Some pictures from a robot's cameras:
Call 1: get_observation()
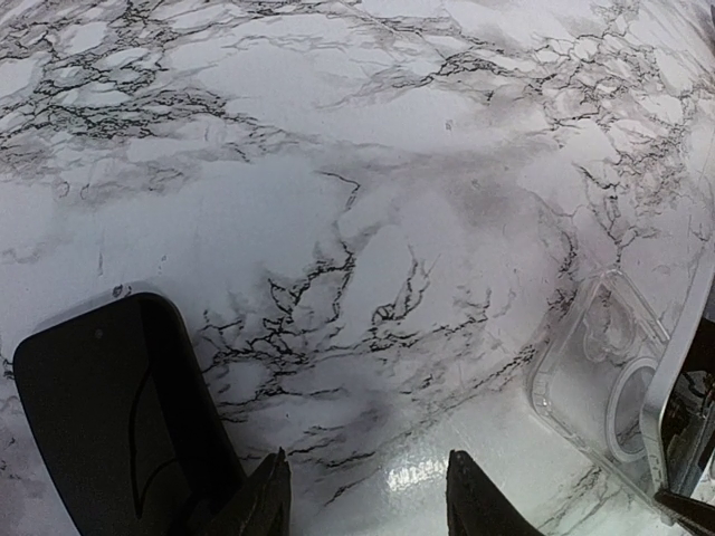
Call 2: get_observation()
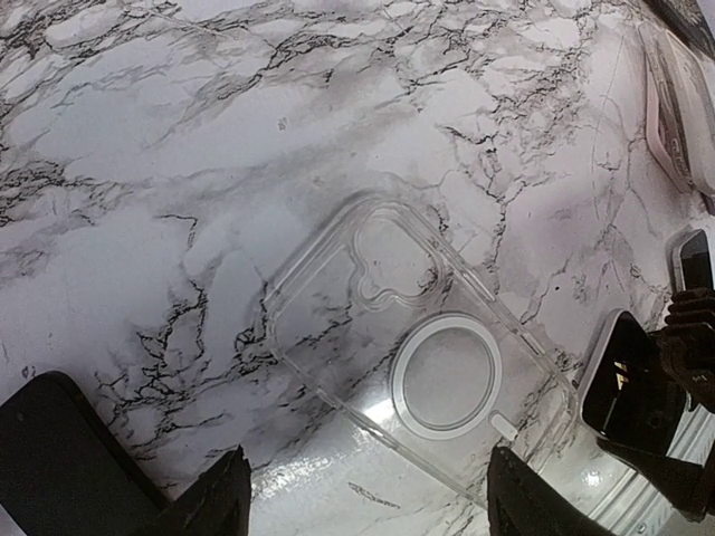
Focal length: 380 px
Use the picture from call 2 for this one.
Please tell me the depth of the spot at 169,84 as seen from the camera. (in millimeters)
about 128 mm
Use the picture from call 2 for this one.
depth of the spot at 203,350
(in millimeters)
about 128 mm
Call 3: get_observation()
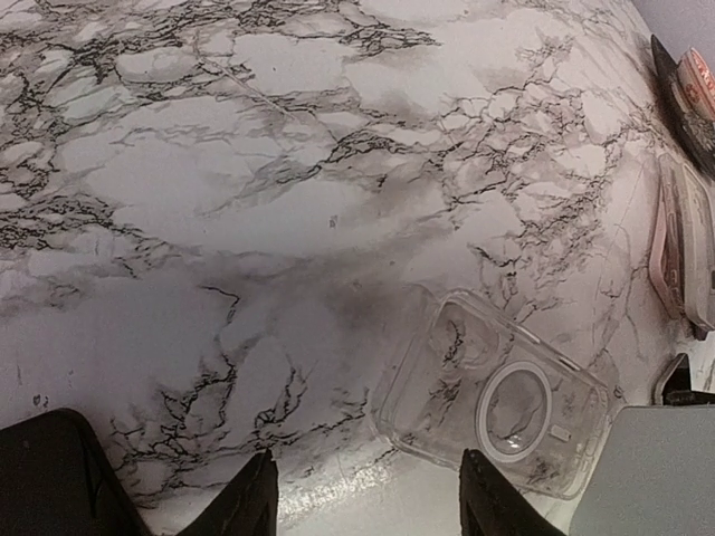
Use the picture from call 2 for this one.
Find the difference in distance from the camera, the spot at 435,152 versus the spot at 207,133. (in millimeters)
about 29 mm
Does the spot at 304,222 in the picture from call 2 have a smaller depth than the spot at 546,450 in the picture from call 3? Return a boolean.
true
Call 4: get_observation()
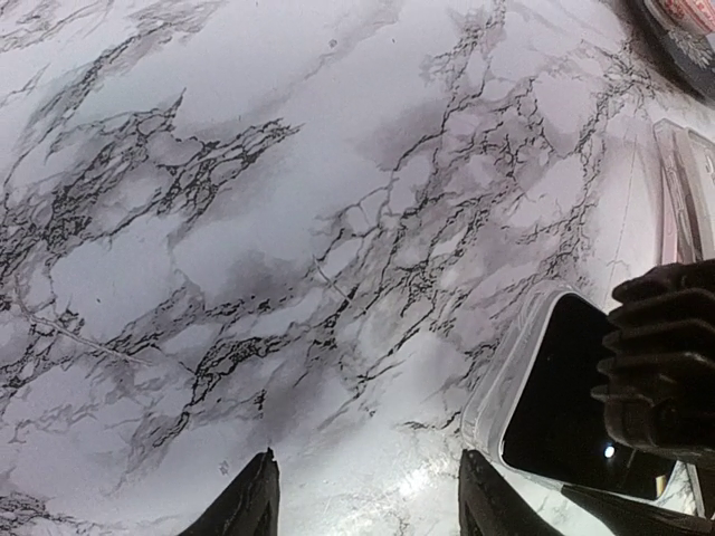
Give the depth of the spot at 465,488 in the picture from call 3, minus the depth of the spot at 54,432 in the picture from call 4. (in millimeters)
-25 mm
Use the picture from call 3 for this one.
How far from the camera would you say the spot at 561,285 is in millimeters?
about 206 mm
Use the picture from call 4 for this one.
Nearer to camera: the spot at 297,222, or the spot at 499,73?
the spot at 297,222
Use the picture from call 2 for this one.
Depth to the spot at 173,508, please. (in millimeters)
about 62 mm
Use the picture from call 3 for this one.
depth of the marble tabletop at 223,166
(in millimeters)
about 145 mm
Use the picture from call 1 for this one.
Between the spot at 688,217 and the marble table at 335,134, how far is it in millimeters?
about 232 mm
